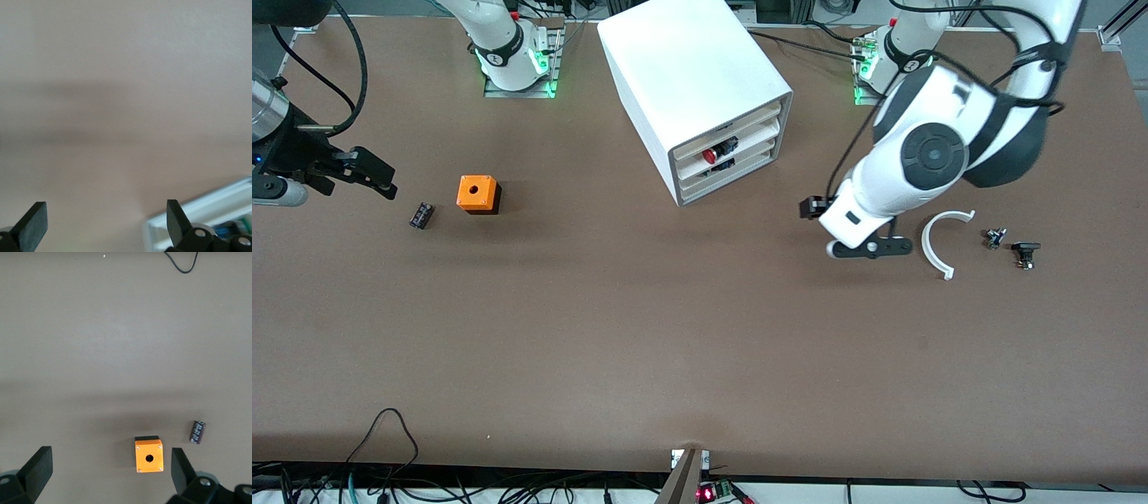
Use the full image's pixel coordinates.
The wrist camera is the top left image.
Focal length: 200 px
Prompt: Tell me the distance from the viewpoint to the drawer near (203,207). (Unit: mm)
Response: 473 millimeters

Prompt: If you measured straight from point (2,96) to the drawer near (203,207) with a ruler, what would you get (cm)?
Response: 50.4 centimeters

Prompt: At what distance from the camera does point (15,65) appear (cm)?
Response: 39.1 centimeters

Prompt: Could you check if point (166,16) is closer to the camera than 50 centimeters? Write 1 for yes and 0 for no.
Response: 1

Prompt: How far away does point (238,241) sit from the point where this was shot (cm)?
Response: 9.8 centimeters

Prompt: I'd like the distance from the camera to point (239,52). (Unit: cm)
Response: 39.1 centimeters

